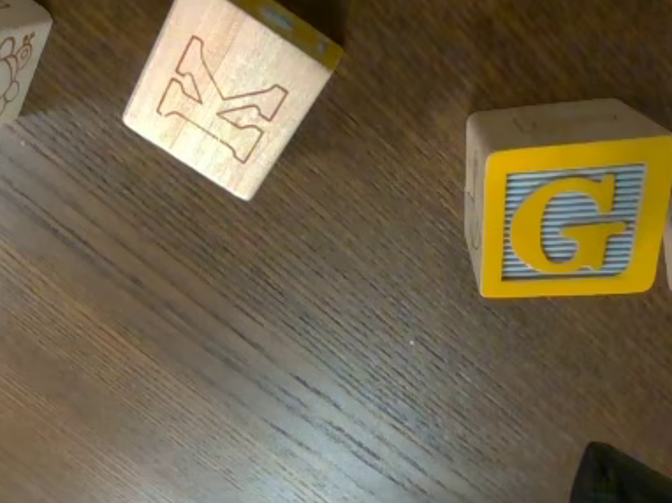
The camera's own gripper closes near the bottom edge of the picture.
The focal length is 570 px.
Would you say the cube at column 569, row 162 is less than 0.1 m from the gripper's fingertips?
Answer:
Yes.
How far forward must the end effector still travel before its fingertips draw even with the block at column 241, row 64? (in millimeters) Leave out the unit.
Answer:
40
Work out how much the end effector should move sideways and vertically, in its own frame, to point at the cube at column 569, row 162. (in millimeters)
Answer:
right by 56 / up by 48
